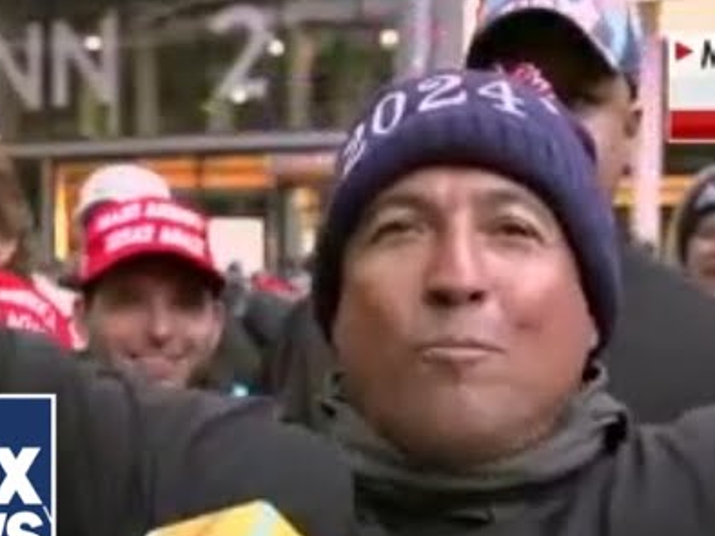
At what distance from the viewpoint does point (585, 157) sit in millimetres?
1371

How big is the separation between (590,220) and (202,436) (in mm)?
368

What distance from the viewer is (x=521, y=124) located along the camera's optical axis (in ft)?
4.40

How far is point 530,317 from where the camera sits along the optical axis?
137 cm

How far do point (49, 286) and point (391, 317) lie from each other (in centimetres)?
43

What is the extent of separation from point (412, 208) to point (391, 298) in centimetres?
7

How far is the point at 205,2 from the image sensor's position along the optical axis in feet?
5.84

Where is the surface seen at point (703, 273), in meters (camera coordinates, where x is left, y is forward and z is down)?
(-0.29, 1.54, 0.00)

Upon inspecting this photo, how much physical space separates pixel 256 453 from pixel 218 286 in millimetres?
280

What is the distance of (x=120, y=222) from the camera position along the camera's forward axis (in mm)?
1711

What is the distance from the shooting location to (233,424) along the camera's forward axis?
1485 millimetres

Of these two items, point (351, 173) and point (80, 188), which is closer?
point (351, 173)

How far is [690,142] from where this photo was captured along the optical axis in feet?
5.48

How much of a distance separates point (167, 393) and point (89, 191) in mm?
296

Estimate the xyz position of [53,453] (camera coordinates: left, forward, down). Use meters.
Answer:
(0.26, 1.56, 0.16)

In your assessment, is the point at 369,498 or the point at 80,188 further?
the point at 80,188

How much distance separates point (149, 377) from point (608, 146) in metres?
0.45

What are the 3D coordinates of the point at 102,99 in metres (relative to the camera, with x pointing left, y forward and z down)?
(0.25, 1.78, -0.17)

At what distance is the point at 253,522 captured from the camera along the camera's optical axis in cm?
147

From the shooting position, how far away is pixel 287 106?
1724mm

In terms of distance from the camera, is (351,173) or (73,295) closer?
(351,173)
